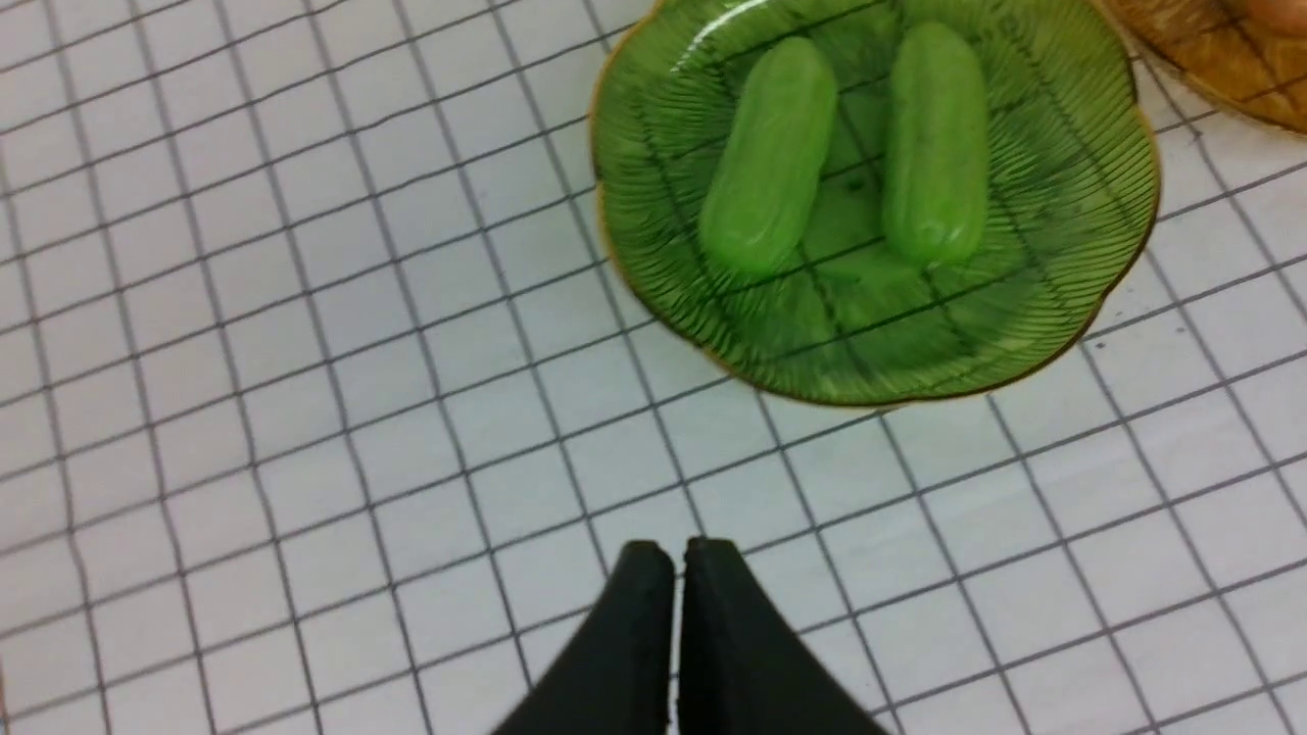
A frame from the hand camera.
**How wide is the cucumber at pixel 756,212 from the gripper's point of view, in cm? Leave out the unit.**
4.5

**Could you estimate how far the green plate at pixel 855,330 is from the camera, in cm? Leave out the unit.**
42.5

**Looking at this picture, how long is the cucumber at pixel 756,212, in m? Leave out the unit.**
0.115

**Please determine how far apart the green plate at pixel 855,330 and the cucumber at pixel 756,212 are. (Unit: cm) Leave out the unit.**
7.2

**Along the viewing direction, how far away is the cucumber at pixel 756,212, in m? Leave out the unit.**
0.406

